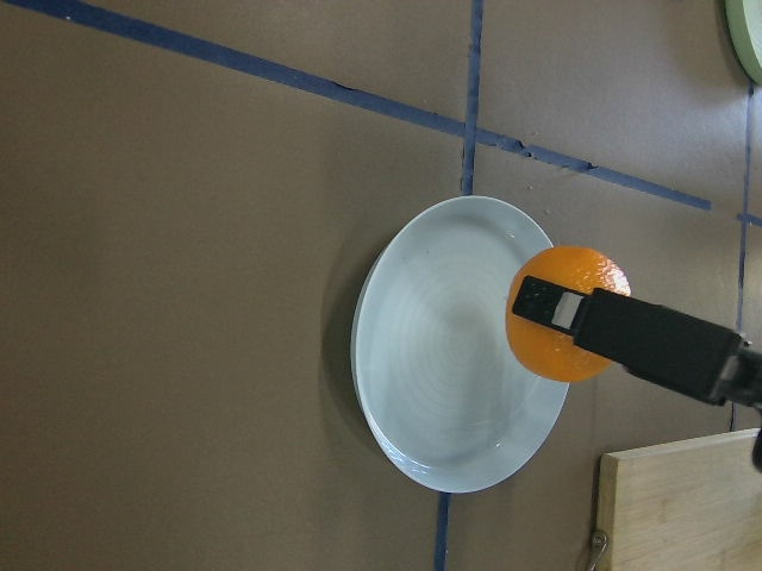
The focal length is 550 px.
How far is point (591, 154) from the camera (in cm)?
44.6
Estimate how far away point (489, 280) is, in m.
0.382
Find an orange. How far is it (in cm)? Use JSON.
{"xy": [549, 351], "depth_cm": 26.6}
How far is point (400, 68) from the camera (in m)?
0.340
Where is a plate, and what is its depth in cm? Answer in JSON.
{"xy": [458, 415], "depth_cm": 37.0}
